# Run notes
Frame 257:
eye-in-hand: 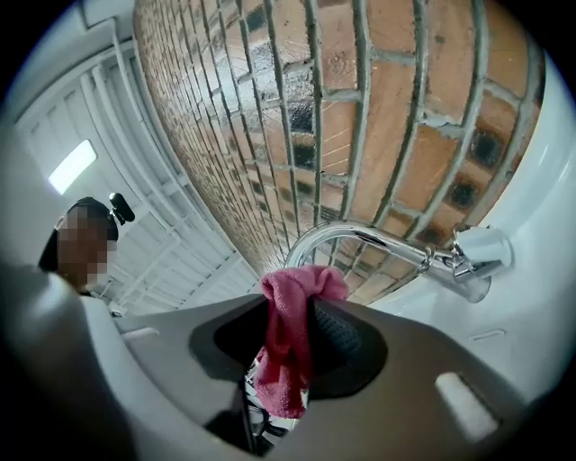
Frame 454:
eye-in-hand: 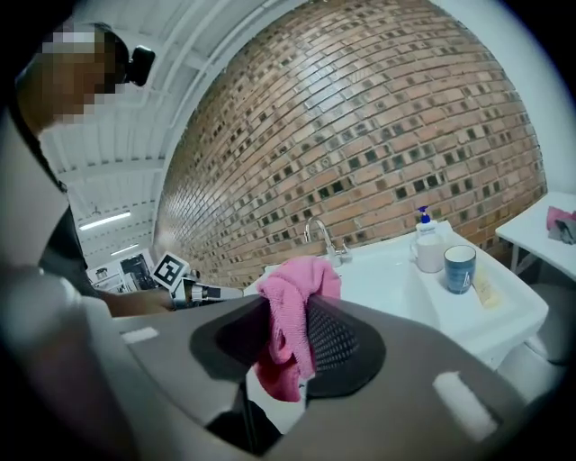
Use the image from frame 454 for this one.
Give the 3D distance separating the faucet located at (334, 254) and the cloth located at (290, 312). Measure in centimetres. 52.1 centimetres
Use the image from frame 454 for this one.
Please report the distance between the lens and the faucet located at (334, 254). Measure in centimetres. 57.4 centimetres
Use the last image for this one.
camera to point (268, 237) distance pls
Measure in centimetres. 84.7 centimetres
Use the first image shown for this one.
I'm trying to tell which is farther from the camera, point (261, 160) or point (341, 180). Point (261, 160)
